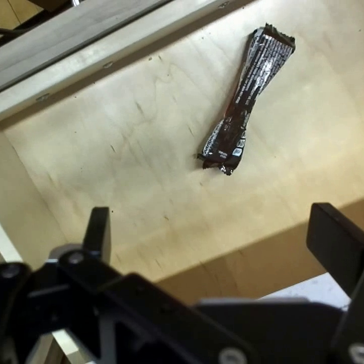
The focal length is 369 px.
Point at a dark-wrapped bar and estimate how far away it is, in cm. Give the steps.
Position in the image: (243, 104)
Edge pixels: (210, 168), (277, 31)
Size in the image = sqrt((277 - 210)^2 + (168 - 31)^2) = 153 px
True size: about 12.5 cm
Distance = focal length * true size / size in the image = 369 * 12.5 / 153 = 30.1 cm
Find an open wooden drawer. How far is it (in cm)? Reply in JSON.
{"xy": [127, 167], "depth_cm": 35.6}
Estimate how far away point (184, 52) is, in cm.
32.4
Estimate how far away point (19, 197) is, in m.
0.327
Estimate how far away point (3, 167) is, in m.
0.324
